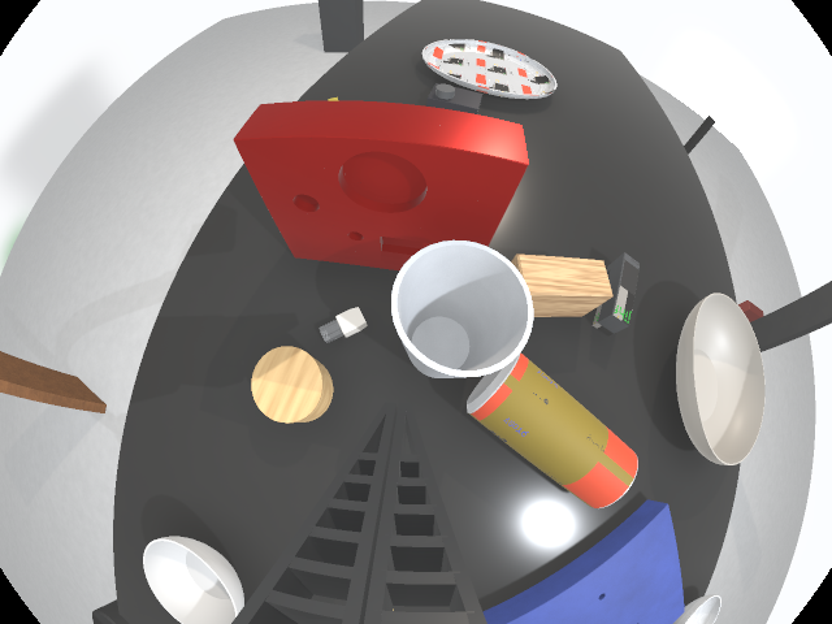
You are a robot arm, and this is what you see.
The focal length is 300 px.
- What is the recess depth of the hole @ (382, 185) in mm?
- approximately 7 mm
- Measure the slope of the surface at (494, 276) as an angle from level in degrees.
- approximately 83°
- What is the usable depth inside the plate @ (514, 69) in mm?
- approximately 18 mm
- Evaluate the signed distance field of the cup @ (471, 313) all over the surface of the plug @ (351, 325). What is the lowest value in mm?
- approximately 31 mm
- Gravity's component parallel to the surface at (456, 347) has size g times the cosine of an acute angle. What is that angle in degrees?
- approximately 90°
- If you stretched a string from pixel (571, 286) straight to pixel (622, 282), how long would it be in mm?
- approximately 75 mm
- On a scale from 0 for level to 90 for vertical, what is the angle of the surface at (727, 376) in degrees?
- approximately 28°
